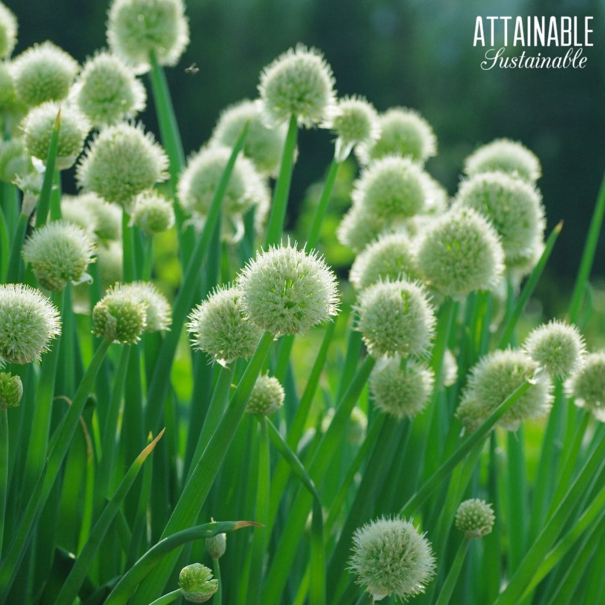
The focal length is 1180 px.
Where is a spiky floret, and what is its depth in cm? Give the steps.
Location: (288, 290)
Edges: (237, 282), (339, 299)
Size in pixels = √((339 − 237)² + (299 − 282)²) = 103 px
True size ≈ 5.4 cm
Depth = focal length × true size ÷ size in pixels = 1180 × 5.4 ÷ 103 = 61.9 cm
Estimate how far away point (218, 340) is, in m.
0.666
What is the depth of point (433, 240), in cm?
79.3
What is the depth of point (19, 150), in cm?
84.2
